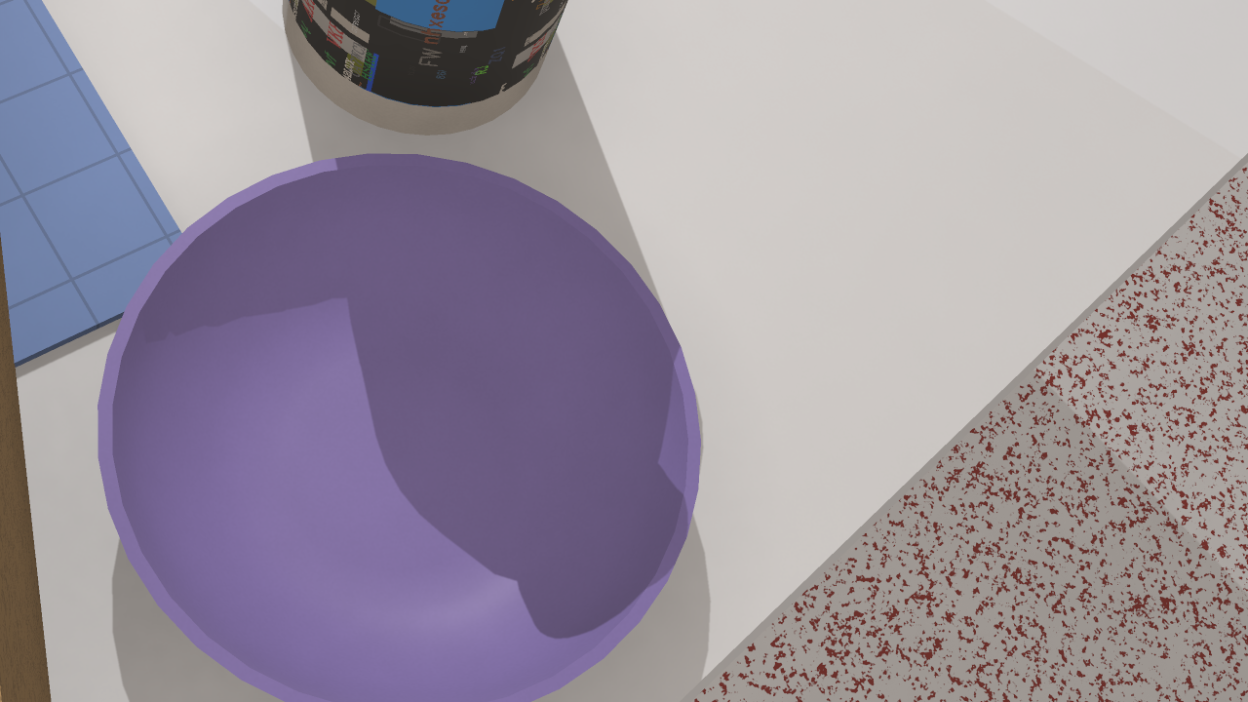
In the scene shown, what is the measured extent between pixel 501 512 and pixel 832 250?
4.59 inches

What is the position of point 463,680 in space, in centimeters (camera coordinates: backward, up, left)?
(-38.3, -7.1, 3.5)

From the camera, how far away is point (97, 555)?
39.1cm

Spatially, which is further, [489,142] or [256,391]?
[489,142]

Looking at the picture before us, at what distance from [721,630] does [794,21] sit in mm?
172

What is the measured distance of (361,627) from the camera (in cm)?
39.3

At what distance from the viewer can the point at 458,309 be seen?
0.426 m

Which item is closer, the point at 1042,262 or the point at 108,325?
the point at 108,325

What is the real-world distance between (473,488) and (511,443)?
0.015 m

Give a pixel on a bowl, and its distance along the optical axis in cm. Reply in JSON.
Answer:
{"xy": [399, 436], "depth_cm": 41.4}

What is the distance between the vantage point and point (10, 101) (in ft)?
1.382

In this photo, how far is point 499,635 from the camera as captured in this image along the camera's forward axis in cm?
39.5

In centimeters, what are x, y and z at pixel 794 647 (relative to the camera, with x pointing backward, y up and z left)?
(-130.2, -21.8, -12.5)

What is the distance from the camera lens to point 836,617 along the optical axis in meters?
1.318

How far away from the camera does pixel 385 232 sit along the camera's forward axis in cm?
41.9

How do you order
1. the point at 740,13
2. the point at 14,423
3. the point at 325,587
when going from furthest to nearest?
the point at 740,13, the point at 325,587, the point at 14,423

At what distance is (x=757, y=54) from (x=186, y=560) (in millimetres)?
206

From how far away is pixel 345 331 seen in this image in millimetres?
420
